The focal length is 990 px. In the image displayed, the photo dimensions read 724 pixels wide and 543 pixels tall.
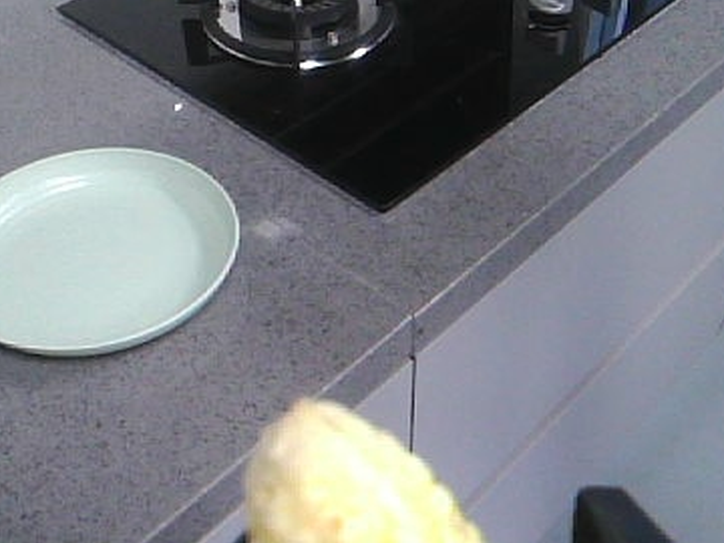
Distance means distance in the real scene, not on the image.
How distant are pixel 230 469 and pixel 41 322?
0.173 meters

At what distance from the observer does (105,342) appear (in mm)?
644

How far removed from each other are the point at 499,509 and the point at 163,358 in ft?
1.839

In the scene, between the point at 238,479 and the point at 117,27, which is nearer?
the point at 238,479

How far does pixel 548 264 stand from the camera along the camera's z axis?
0.833m

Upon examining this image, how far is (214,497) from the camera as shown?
1.968 feet

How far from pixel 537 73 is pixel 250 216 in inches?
11.93

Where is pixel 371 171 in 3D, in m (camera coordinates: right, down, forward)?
(0.008, -0.078, 0.787)

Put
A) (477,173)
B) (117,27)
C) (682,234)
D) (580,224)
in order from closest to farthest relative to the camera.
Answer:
(477,173) < (580,224) < (117,27) < (682,234)

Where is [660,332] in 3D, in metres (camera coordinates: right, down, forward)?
(0.389, 0.080, 1.266)

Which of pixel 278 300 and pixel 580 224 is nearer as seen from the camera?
pixel 278 300

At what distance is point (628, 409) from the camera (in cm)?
133.8

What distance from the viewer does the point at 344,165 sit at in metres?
0.794

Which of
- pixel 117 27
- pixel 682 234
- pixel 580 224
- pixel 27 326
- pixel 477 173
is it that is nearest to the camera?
pixel 27 326

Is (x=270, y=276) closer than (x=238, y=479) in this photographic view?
No

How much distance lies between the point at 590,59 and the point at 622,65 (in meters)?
0.030

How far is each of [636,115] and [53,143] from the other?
0.481 metres

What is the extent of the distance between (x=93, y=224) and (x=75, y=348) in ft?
0.441

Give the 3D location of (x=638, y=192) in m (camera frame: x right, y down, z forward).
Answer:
(0.259, -0.075, 0.916)

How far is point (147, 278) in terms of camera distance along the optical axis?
706 mm

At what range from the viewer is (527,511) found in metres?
1.195

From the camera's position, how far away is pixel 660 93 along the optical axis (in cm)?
86.7

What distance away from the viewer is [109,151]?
0.768 m
